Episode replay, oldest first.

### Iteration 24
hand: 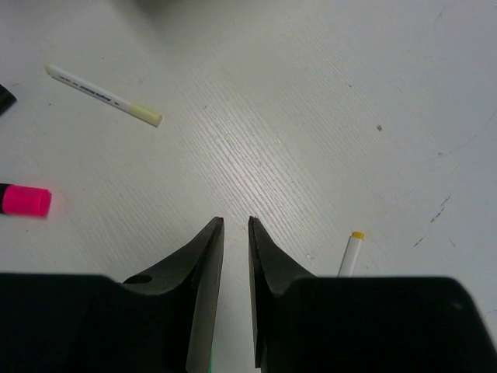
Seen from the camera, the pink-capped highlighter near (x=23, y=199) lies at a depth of 0.271 meters.

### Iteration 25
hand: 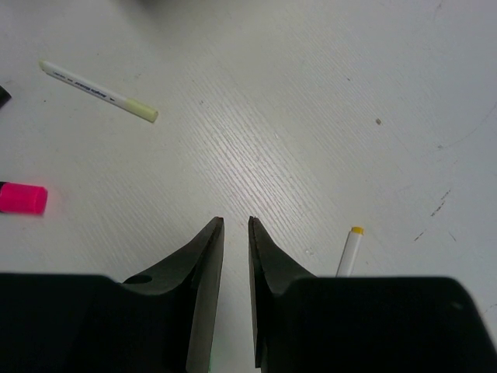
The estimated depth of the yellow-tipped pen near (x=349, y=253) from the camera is 0.303 meters.
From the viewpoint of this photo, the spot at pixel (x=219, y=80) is 0.314 meters away.

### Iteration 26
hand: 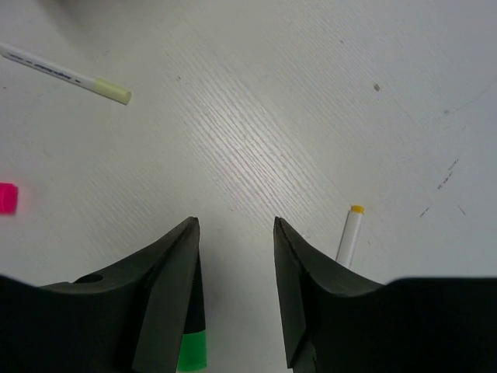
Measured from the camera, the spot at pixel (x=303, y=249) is 0.104 meters away.
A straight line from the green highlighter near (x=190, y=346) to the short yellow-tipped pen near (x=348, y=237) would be 0.167 meters long.
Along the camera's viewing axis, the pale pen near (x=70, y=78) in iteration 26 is 0.268 meters out.
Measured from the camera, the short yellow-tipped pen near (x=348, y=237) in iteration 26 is 0.280 meters away.
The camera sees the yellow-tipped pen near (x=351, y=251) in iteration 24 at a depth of 0.307 meters.
